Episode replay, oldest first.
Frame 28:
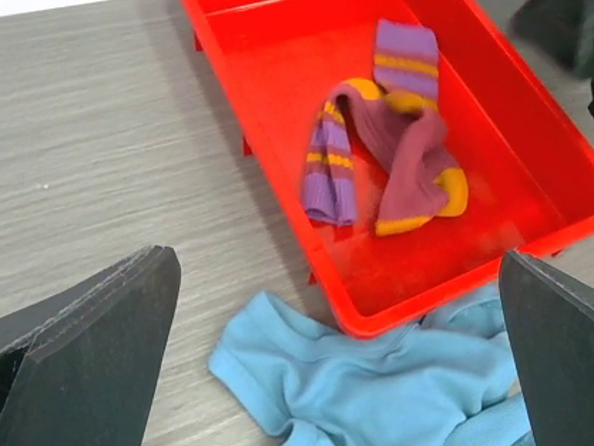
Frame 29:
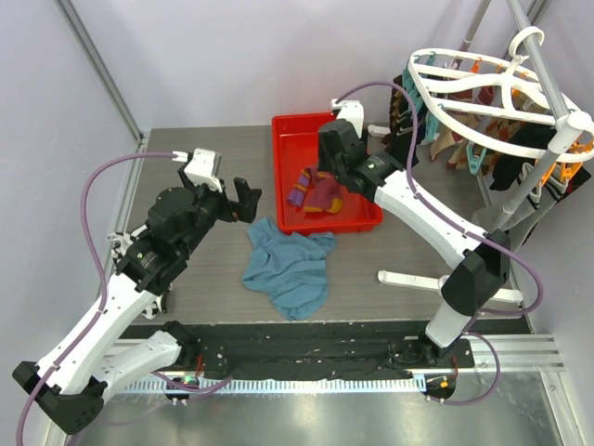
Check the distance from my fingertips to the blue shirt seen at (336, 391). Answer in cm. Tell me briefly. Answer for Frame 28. About 30.4 cm straight-line.
